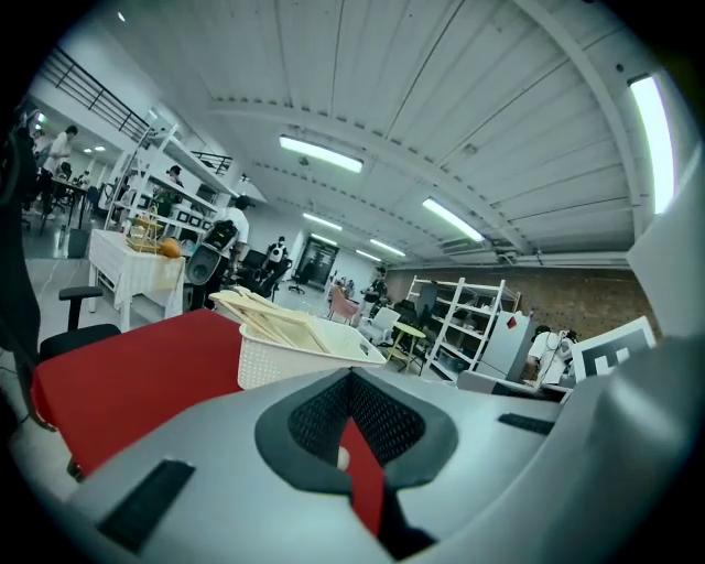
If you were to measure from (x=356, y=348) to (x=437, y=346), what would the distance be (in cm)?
334.6

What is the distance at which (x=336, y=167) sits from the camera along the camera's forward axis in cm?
268.0

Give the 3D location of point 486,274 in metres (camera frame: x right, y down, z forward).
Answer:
(3.169, -0.206, 3.307)

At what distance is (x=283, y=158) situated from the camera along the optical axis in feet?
9.07

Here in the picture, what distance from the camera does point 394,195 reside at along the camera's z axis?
9.598 feet

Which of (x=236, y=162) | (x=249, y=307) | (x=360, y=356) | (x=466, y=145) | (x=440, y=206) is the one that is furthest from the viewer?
(x=236, y=162)

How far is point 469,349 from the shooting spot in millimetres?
2574

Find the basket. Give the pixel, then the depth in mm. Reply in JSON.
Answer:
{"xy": [290, 358], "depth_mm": 317}

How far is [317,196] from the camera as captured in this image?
4075 mm

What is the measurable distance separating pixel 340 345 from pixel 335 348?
2.4 centimetres

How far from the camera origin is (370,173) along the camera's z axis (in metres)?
2.54

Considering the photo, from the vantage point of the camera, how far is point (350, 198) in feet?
11.85

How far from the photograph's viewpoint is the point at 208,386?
0.26 m

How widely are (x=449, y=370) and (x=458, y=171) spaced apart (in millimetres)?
3369

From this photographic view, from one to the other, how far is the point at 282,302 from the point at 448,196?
158.86 inches

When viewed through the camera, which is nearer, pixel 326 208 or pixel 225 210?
pixel 225 210

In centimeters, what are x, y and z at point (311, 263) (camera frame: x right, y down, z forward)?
(-127.4, -63.0, 522.0)

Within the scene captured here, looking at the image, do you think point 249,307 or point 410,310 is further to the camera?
point 410,310
